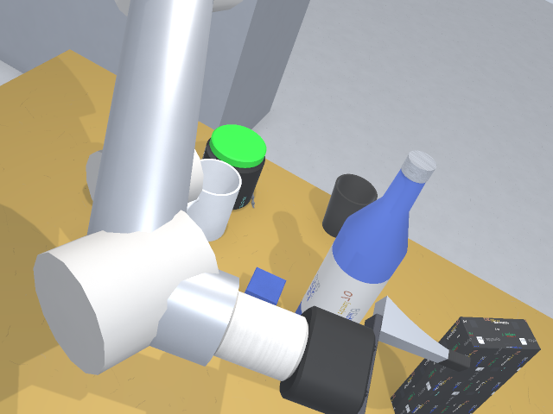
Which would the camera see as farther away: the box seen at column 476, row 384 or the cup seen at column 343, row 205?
The cup, it's more distant.
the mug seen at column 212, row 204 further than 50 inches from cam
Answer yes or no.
no
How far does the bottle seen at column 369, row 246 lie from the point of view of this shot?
The camera is 26.2 inches from the bottle seen at column 369, row 246.
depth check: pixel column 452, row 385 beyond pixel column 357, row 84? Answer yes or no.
no
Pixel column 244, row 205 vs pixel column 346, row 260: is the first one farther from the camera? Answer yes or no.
yes
